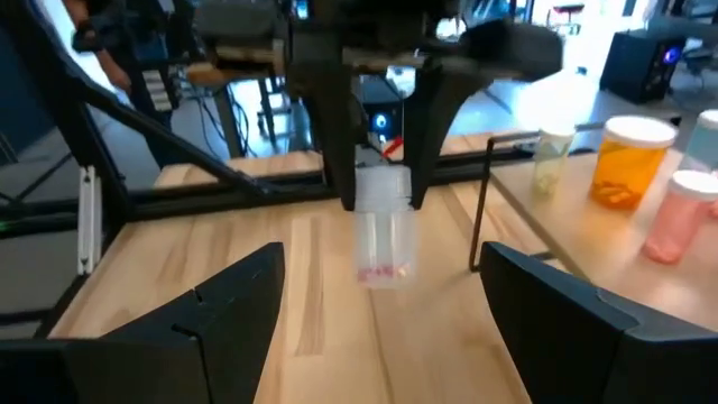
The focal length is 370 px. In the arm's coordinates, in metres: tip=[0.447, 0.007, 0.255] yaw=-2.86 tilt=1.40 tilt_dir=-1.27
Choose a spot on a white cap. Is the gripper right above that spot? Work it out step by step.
White cap: pixel (644, 132)
Where the gripper would land: below the picture
Offset right in the picture ≈ 0.199 m
Offset up in the picture ≈ 0.171 m
Picture right, in the arm's axes = (cos(yaw), sin(yaw)) = (cos(-2.86), sin(-2.86)) = (-0.961, -0.278)
Picture up, in the arm's axes = (-sin(yaw), cos(yaw)) = (0.278, -0.961)
Move = offset right × picture right + offset up × picture up = 0.199 × (-0.961, -0.278) + 0.171 × (0.278, -0.961) = (-0.144, -0.220) m
New position = tip + move = (0.447, 0.007) + (-0.144, -0.220) = (0.303, -0.213) m
Distance to move = √((-0.144)² + (-0.220)²) = 0.263 m
Lined up (within 0.02 m)? 0.263 ≥ 0.02, so no
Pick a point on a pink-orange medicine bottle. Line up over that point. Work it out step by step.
Pink-orange medicine bottle: pixel (691, 194)
Where the gripper would land: below the picture
Offset right in the picture ≈ 0.186 m
Offset up in the picture ≈ 0.103 m
Picture right, in the arm's axes = (cos(yaw), sin(yaw)) = (cos(-2.86), sin(-2.86)) = (-0.961, -0.278)
Picture up, in the arm's axes = (-sin(yaw), cos(yaw)) = (0.278, -0.961)
Move = offset right × picture right + offset up × picture up = 0.186 × (-0.961, -0.278) + 0.103 × (0.278, -0.961) = (-0.150, -0.151) m
New position = tip + move = (0.447, 0.007) + (-0.150, -0.151) = (0.297, -0.144) m
Distance to move = √((-0.150)² + (-0.151)²) = 0.213 m
Lined up before the move (within 0.02 m)? 0.213 ≥ 0.02, so no
